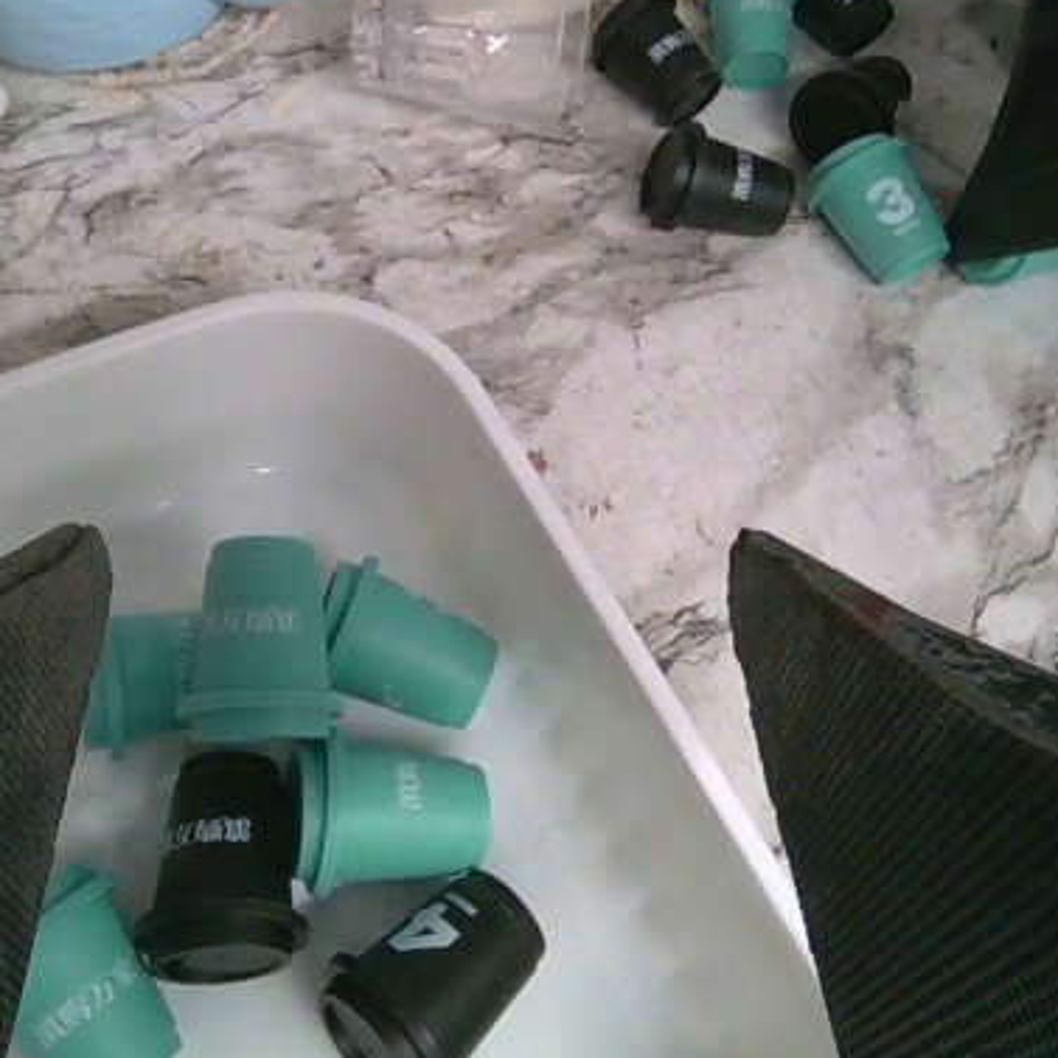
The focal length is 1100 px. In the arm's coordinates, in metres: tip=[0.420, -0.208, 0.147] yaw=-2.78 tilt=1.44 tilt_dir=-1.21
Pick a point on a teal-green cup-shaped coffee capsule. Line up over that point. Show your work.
Teal-green cup-shaped coffee capsule: at (405, 655)
Where the gripper would land: (359, 764)
Gap right in the image ≈ 0.011 m
Gap up in the image ≈ 0.026 m
Image right, in the arm's axes = (cos(yaw), sin(yaw)) = (cos(-2.78), sin(-2.78)) = (-0.935, -0.354)
Image up, in the arm's axes = (-sin(yaw), cos(yaw)) = (0.354, -0.935)
Move = gap right × image right + gap up × image up = 0.011 × (-0.935, -0.354) + 0.026 × (0.354, -0.935) = (-0.001, -0.028) m
Goal = tip + move = (0.420, -0.208) + (-0.001, -0.028) = (0.419, -0.236) m
Distance to move = √((-0.001)² + (-0.028)²) = 0.028 m
Lined up already (within 0.02 m)? 0.028 ≥ 0.02, so no
